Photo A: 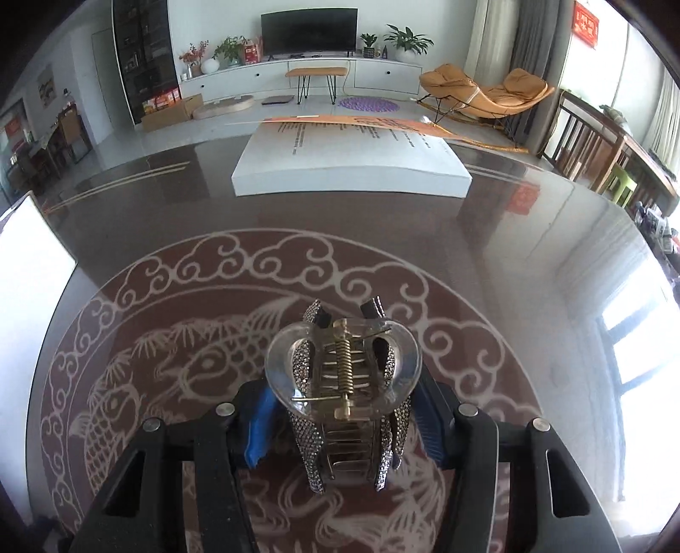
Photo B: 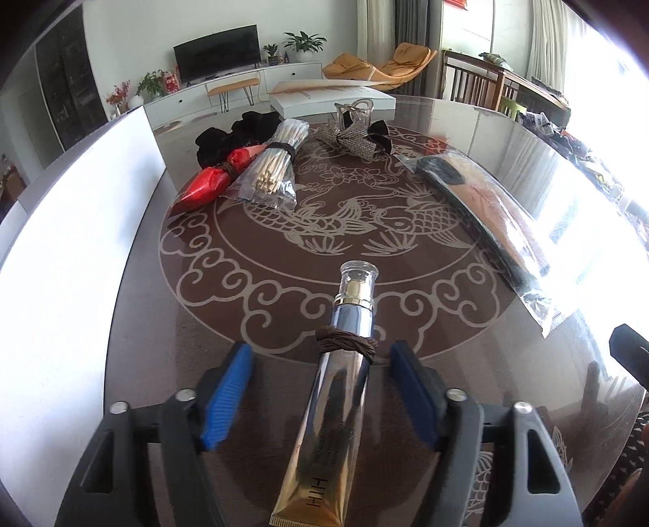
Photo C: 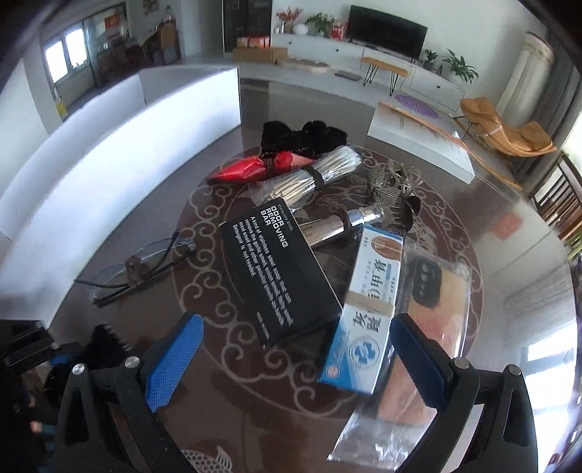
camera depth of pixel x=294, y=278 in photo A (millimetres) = 155
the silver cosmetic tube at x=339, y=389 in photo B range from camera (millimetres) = 96
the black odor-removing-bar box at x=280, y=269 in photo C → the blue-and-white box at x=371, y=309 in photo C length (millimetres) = 75
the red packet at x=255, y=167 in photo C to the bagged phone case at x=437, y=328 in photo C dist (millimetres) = 244
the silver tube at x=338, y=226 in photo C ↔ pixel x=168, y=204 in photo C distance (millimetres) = 189
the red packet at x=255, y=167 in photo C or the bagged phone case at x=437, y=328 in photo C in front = bagged phone case
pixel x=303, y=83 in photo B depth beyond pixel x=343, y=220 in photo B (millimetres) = 165
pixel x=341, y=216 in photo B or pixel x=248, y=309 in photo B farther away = pixel x=341, y=216 in photo B
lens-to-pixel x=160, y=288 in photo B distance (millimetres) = 155
